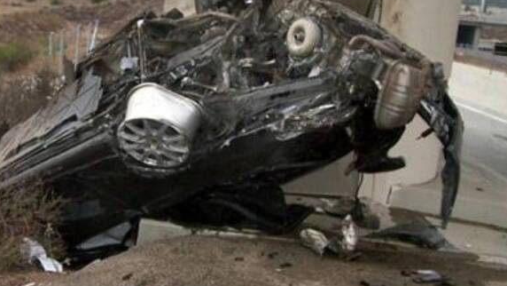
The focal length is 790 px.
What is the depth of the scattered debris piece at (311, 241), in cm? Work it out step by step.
Edges: (299, 230), (328, 248)
Physical size ≈ 24.5 cm
Size in pixels = sqrt((328 - 299)^2 + (248 - 230)^2) = 34 px
Distance = focal length * physical size / size in pixels = 790 * 24.5 / 34 = 569.3 cm
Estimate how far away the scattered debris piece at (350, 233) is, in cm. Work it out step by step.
Edges: (347, 214), (350, 252)
Physical size ≈ 27.4 cm
Size in pixels = sqrt((350 - 347)^2 + (252 - 214)^2) = 38 px
Distance = focal length * physical size / size in pixels = 790 * 27.4 / 38 = 569.6 cm
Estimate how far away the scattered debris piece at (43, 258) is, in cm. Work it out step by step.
Edges: (22, 238), (60, 273)
Physical size ≈ 37.9 cm
Size in pixels = sqrt((60 - 22)^2 + (273 - 238)^2) = 52 px
Distance = focal length * physical size / size in pixels = 790 * 37.9 / 52 = 575.8 cm
